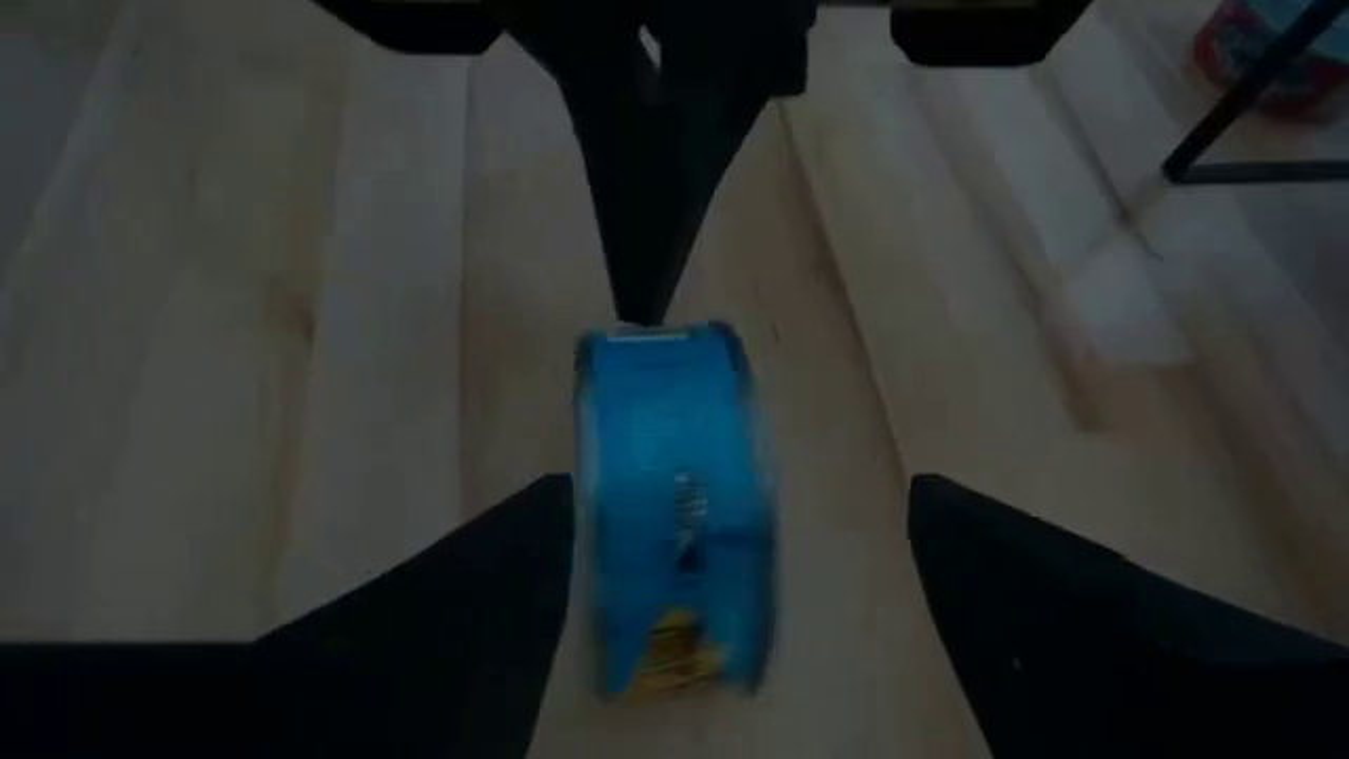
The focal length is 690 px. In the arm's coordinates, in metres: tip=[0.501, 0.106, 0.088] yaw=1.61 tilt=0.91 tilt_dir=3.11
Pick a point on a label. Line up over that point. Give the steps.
Label: at (665, 521)
Where the gripper would land: (735, 526)
Offset right in the picture ≈ -0.012 m
Offset up in the picture ≈ 0.000 m
Picture right, in the arm's axes = (cos(yaw), sin(yaw)) = (cos(1.61), sin(1.61)) = (-0.039, 0.999)
Picture up, in the arm's axes = (-sin(yaw), cos(yaw)) = (-0.999, -0.039)
Move = offset right · picture right + offset up · picture up = -0.012 · (-0.039, 0.999) + 0.000 · (-0.999, -0.039) = (0.000, -0.012) m
Goal = tip + move = (0.501, 0.106) + (0.000, -0.012) = (0.501, 0.094) m
Distance to move = √(0.000² + (-0.012)²) = 0.012 m
Lined up to begin with (within 0.02 m)? 0.012 < 0.02, so yes
